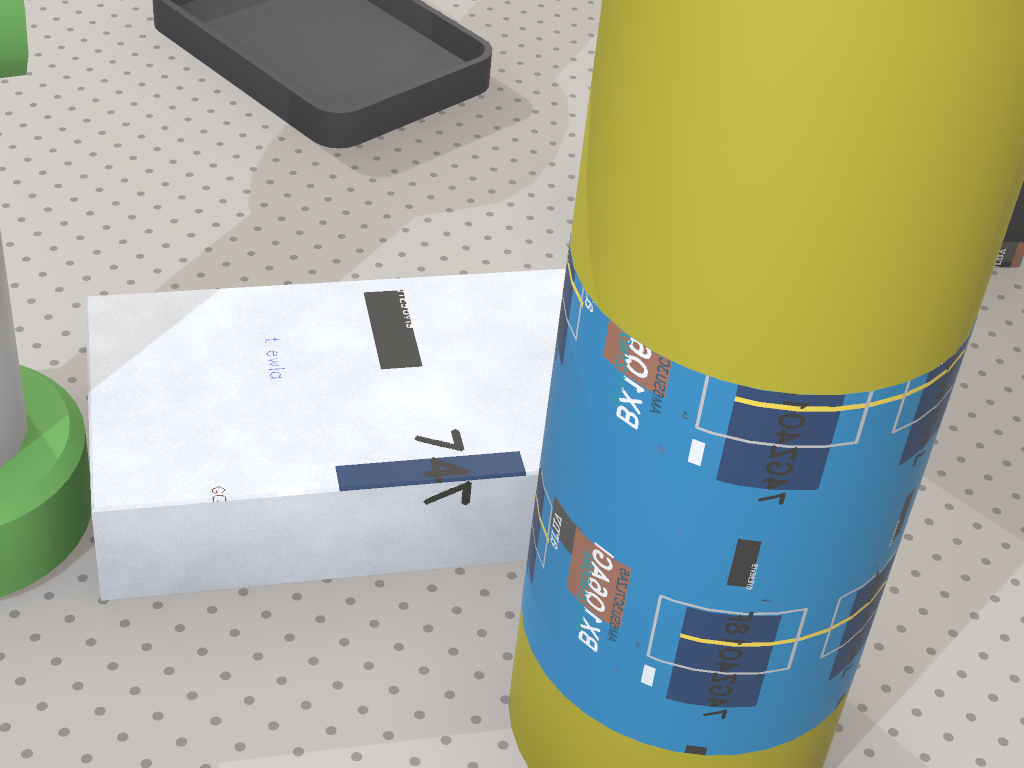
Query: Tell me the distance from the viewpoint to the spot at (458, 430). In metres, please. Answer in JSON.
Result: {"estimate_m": 0.483}
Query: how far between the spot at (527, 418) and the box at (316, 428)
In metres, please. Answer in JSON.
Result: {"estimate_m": 0.062}
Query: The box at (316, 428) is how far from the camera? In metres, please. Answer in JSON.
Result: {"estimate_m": 0.479}
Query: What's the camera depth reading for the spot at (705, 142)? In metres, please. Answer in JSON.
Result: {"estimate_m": 0.297}
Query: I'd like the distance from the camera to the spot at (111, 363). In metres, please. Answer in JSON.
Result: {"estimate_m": 0.492}
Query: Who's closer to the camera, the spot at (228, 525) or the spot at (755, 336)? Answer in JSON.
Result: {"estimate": "spot at (755, 336)"}
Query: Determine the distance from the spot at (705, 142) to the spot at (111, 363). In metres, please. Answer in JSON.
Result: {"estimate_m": 0.251}
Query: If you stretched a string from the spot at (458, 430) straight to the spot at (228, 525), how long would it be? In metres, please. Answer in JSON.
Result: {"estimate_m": 0.072}
